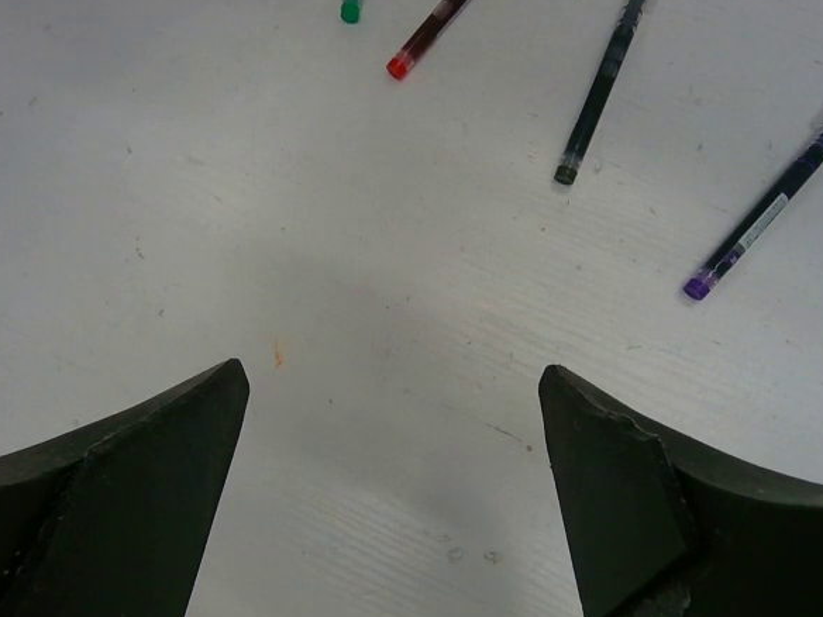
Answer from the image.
Along the gripper's pointing direction, would the black pen at (616, 51) lie beyond a 40 cm advance? (yes/no) -> no
Are my finger tips less than 7 cm off from the purple pen at (741, 238)? (yes/no) -> no
What is the separation between the fingertips and the red pen at (444, 19) (centimeters)? Number only. -> 20.3
Can you confirm the black pen at (616, 51) lies to the right of the end effector? (yes/no) -> yes
